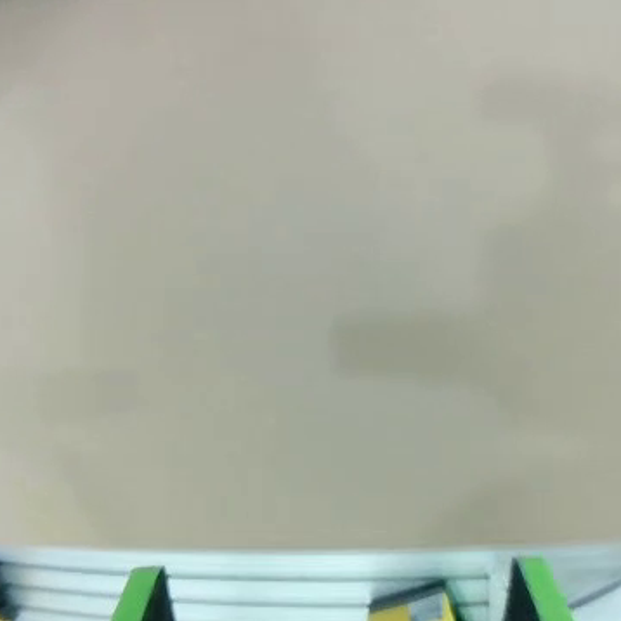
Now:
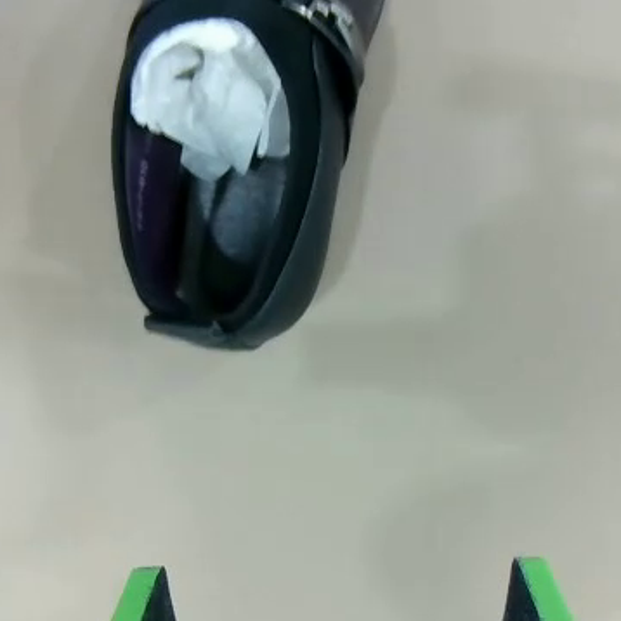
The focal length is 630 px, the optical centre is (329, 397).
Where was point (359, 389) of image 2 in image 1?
[175, 1]
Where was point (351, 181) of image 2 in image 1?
out of view
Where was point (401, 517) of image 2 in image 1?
[246, 117]
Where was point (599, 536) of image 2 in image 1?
[474, 89]
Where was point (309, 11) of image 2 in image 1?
out of view
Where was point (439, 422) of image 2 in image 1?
[256, 5]
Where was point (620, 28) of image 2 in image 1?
out of view
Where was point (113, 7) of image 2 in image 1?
out of view
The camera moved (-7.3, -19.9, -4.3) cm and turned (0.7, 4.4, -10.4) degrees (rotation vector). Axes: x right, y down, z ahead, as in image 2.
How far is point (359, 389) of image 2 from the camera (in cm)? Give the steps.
In image 1: (175, 1)
Lens distortion: too large to triangulate
Estimated depth ~ 30.0 cm
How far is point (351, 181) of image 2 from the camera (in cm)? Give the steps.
In image 1: out of view, so can't triangulate
Estimated depth ~ 26.7 cm
